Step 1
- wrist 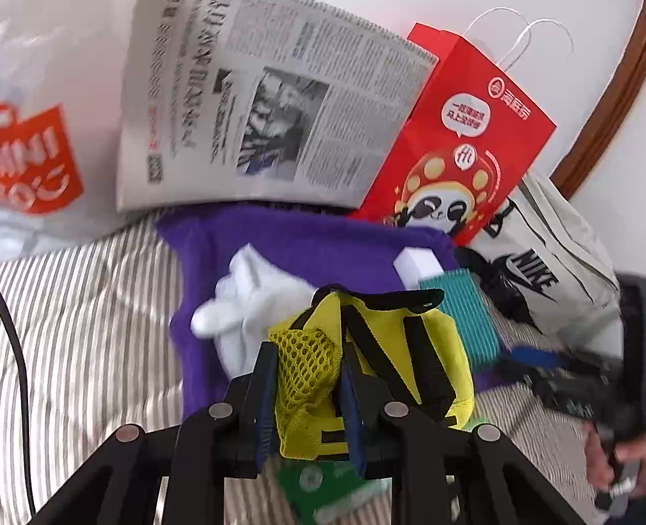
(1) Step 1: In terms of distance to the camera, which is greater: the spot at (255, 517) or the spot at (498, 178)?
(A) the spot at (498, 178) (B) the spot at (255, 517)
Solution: (A)
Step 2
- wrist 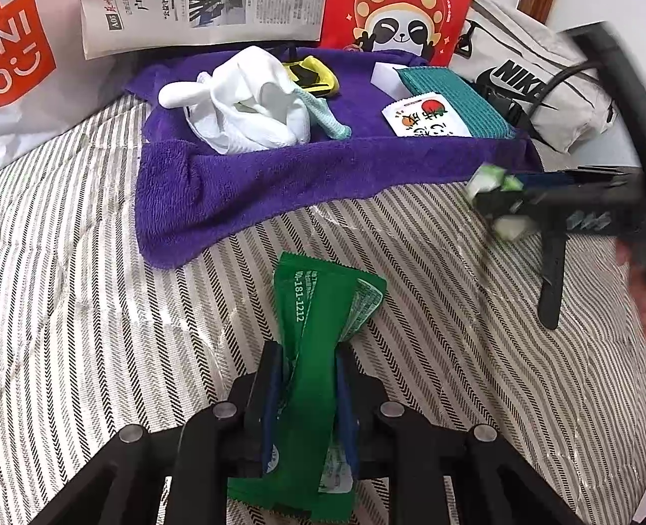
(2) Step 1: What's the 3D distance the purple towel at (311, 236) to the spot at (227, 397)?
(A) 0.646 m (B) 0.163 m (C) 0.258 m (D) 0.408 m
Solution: (C)
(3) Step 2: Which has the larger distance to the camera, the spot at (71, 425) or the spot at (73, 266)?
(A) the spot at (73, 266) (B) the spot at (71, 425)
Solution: (A)
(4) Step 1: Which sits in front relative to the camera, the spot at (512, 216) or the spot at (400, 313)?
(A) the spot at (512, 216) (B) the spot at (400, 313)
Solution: (B)
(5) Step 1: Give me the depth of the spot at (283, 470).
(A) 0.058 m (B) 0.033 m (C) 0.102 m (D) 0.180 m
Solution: (D)
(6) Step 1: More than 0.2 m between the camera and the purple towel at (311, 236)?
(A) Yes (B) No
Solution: (A)
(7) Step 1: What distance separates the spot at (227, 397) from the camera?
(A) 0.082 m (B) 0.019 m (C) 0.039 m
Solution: (A)
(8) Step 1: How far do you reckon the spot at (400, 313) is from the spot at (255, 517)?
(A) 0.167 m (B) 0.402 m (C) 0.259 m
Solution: (A)
